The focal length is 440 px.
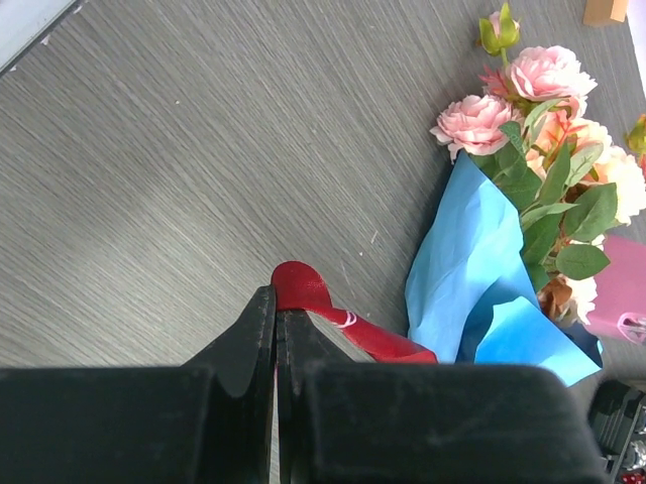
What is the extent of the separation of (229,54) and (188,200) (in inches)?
3.58

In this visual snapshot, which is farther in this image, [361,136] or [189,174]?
[361,136]

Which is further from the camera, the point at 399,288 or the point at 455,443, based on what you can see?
the point at 399,288

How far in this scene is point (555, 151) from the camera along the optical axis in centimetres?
36.1

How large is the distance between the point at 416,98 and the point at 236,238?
0.585ft

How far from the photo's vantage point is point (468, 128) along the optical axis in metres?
0.330

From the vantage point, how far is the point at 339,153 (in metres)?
0.317

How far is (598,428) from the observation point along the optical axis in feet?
2.089

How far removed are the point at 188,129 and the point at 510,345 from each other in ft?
0.907

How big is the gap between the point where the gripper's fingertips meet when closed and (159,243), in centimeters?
14.0

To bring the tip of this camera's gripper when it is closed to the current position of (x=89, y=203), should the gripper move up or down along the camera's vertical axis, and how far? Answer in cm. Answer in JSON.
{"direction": "up", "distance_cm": 4.1}

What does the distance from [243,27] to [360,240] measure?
0.570 ft

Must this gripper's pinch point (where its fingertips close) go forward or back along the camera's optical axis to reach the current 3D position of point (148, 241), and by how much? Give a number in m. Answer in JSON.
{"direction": "forward", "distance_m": 0.107}

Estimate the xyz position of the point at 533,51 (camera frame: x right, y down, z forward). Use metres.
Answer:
(0.155, -0.141, 0.337)

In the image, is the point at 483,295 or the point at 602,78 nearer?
the point at 483,295

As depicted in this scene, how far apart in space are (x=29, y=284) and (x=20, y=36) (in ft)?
0.419

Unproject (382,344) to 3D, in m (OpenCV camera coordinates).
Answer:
(0.022, 0.039, 0.169)

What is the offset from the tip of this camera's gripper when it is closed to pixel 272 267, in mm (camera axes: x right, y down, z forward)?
(-19, -1, 159)

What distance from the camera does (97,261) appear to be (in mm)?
241

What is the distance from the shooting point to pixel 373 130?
0.329m

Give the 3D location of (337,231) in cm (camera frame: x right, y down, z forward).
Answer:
(1.0, -0.8, 33.3)

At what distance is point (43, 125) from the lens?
21.2cm

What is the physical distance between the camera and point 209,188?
0.269 m

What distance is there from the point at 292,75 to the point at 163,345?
195 mm

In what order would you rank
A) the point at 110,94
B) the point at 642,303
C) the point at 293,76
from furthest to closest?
the point at 642,303 > the point at 293,76 > the point at 110,94

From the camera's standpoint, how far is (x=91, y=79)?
0.219m

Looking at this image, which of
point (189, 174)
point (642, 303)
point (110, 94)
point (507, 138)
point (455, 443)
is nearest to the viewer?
point (455, 443)
